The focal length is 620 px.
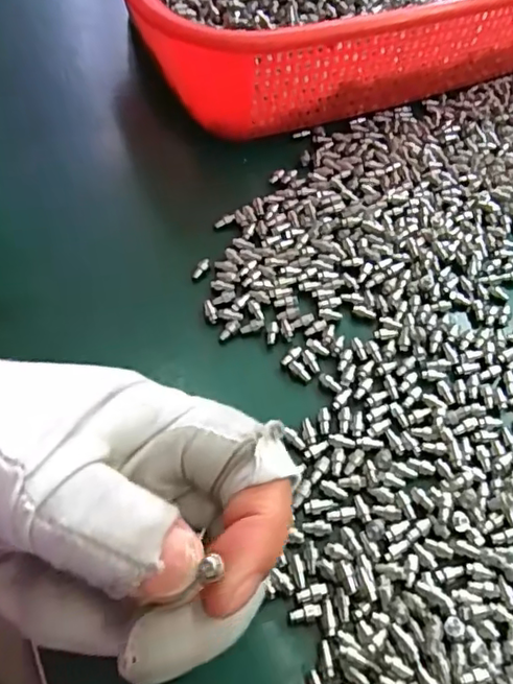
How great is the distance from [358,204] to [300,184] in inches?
1.20

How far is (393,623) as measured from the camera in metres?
0.193

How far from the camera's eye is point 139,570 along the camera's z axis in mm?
143

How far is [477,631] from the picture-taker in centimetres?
19.5

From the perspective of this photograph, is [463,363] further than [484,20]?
No

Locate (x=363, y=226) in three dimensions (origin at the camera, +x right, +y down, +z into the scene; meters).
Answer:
(0.049, -0.053, 0.273)

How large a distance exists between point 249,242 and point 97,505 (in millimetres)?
154

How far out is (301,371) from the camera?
240 millimetres

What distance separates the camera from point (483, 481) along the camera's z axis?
21.7 cm

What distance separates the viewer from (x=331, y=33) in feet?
0.805

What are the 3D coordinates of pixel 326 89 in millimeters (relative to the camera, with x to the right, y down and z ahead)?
(34, -123, 286)

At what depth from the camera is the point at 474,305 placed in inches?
10.10

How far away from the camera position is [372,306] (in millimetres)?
255

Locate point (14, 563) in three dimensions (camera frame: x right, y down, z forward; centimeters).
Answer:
(-5.8, 5.3, 16.3)

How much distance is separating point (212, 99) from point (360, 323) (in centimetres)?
12.4

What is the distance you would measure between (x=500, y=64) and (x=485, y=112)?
3.6 cm

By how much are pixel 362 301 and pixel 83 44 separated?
22.6 cm

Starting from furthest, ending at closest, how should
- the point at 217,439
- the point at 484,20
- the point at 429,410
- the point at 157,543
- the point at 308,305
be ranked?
1. the point at 484,20
2. the point at 308,305
3. the point at 429,410
4. the point at 217,439
5. the point at 157,543

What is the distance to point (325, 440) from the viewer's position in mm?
227

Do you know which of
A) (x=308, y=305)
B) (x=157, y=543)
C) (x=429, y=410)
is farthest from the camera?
(x=308, y=305)

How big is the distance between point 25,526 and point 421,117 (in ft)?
0.903

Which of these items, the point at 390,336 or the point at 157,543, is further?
the point at 390,336
